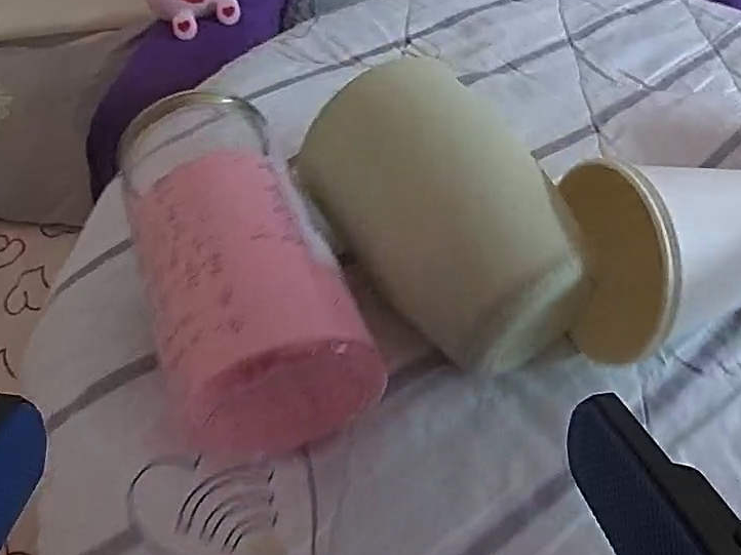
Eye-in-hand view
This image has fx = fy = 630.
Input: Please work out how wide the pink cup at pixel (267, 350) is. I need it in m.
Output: The pink cup at pixel (267, 350): about 0.057 m.
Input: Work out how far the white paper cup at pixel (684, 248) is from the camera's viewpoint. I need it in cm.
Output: Roughly 17.2 cm from the viewpoint.
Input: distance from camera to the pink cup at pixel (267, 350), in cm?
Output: Its depth is about 16.6 cm.
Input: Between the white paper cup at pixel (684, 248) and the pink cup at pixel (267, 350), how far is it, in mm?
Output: It comes to 131 mm.
